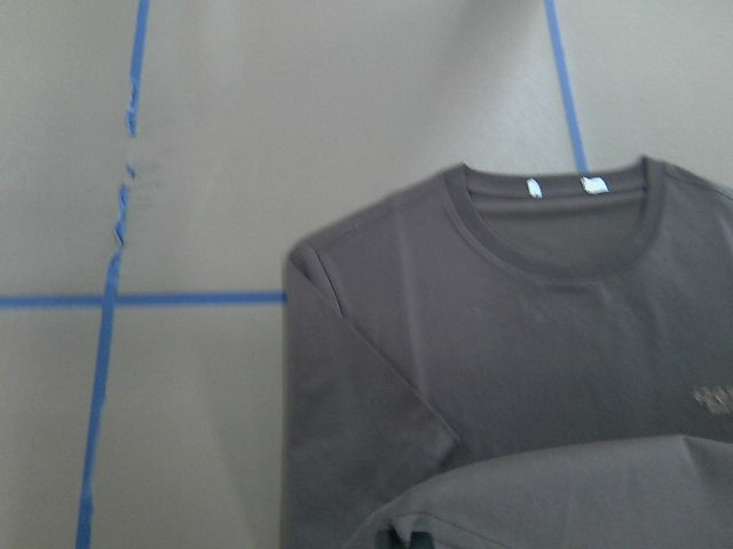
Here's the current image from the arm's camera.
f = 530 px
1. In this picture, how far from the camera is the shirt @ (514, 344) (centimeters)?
42
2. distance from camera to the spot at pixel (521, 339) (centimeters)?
43
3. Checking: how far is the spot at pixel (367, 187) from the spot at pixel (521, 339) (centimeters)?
18
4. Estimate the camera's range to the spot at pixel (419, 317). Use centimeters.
43
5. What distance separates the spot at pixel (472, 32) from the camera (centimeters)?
52
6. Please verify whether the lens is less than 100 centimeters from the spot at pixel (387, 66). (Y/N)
Y
